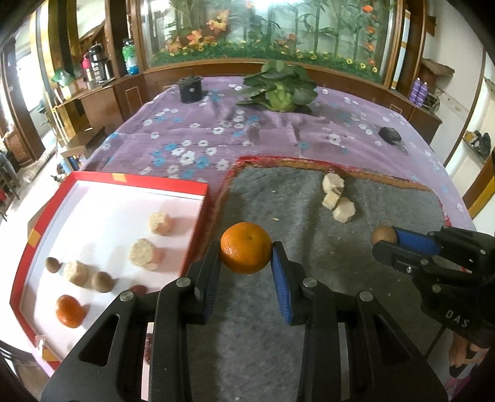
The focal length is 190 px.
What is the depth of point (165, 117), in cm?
37.7
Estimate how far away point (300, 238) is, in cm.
18.5
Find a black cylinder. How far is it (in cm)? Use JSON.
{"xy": [189, 85], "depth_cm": 39.4}
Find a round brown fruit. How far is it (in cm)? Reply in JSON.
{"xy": [387, 233], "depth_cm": 12.5}
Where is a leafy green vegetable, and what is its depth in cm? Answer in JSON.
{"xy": [281, 87], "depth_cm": 33.4}
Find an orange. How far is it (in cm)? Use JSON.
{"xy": [244, 243], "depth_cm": 10.7}
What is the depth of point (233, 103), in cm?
41.2
